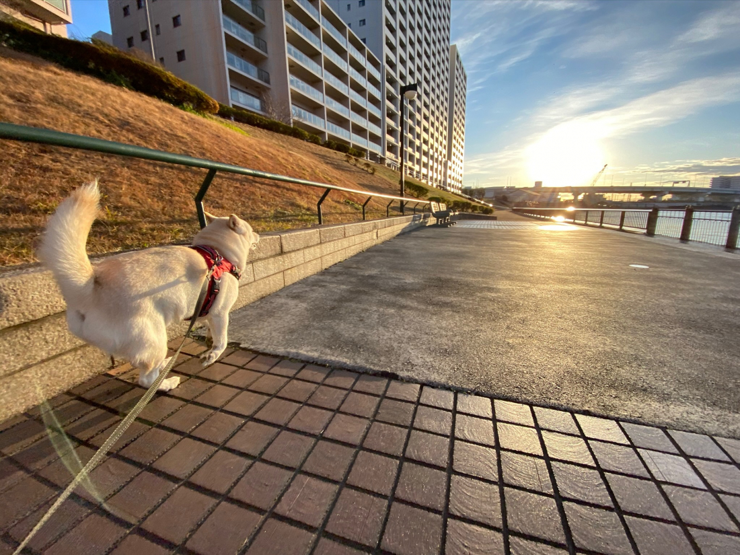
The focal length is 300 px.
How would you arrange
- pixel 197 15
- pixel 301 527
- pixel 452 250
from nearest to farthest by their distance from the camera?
pixel 301 527
pixel 452 250
pixel 197 15

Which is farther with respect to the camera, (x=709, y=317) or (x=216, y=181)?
(x=216, y=181)

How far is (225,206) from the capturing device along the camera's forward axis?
505cm

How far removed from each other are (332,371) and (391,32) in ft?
208

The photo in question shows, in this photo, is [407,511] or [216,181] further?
[216,181]

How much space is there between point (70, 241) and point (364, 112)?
4885 centimetres

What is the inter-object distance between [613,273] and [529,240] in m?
4.50

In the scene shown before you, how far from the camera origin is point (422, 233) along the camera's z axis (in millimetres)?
10727

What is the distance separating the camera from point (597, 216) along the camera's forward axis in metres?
17.3

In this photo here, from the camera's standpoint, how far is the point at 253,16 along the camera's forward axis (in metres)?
27.3

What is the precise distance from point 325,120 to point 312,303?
3553 centimetres

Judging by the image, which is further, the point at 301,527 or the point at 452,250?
the point at 452,250

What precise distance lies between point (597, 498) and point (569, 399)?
0.63 metres

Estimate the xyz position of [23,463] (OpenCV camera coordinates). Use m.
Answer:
(-1.59, 0.85, 1.38)

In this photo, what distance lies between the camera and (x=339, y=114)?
37312 millimetres

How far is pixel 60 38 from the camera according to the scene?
430 inches

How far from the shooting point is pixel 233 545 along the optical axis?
42.9 inches

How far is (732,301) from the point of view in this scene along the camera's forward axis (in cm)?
347

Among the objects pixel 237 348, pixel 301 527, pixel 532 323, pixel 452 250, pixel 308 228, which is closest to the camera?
pixel 301 527

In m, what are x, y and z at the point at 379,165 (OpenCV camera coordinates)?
(1.16, -13.25, 35.66)

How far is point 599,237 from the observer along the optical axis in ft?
33.7

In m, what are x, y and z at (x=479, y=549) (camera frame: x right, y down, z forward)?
(0.39, 0.96, 1.07)

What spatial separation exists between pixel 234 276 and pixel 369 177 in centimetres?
2209
